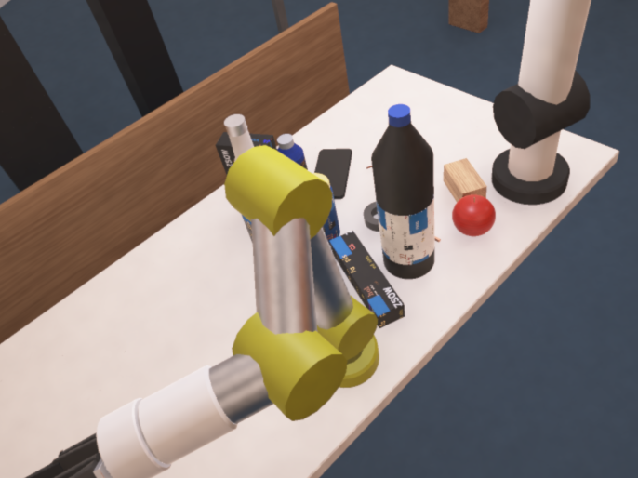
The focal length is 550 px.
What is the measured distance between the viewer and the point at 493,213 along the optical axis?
36.58 inches

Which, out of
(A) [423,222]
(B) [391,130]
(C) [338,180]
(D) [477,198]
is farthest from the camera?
(C) [338,180]

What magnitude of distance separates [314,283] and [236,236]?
45.0cm

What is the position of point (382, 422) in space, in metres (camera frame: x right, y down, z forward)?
(0.183, 0.526, 1.600)

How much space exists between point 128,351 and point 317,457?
37.1cm

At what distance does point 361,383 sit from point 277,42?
34.06 inches

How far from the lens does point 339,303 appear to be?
69.4 cm

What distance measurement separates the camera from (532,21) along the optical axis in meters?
0.785

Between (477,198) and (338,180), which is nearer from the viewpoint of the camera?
(477,198)

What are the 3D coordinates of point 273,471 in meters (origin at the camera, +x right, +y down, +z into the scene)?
(-0.061, 0.314, 0.755)

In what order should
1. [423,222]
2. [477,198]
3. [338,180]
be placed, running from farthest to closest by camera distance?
1. [338,180]
2. [477,198]
3. [423,222]

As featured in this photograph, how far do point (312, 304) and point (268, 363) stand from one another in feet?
0.228

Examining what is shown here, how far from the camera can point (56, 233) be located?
1154 mm

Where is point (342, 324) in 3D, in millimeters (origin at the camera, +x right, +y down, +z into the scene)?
(31, 110, 721)

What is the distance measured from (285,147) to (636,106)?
6.320 feet

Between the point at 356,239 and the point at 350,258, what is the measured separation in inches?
1.65

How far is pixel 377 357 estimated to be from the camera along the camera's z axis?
2.669 feet

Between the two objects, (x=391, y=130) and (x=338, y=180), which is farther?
(x=338, y=180)

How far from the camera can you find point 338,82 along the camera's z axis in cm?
153.5

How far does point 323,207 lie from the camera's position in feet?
1.811

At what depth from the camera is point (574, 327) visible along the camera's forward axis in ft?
5.572

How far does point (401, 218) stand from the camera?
32.21 inches
